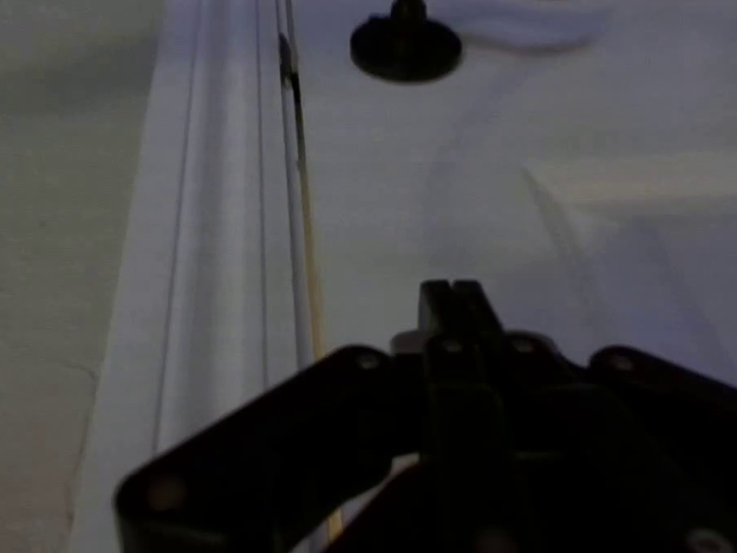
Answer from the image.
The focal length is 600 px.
Question: What's the front-to-back distance from the spot at pixel (185, 540) to the spot at pixel (70, 212), relative to the camera?
Answer: Approx. 19.8 cm.

Question: checking depth order, the spot at pixel (82, 73) or the spot at pixel (14, 249) nearer the camera?
Answer: The spot at pixel (14, 249).

Question: the depth at the spot at pixel (3, 88)?
Answer: Approx. 32.2 cm.

Question: Tell me how far it is between the spot at pixel (82, 73) and the spot at pixel (70, 212).
Answer: Approx. 10.5 cm.

Question: How far is the spot at pixel (19, 284) from me, looking through this camera?
Answer: Approx. 25.2 cm.

Question: From this vantage point, how far off is the spot at pixel (56, 269)?
Answer: Approx. 25.9 cm.

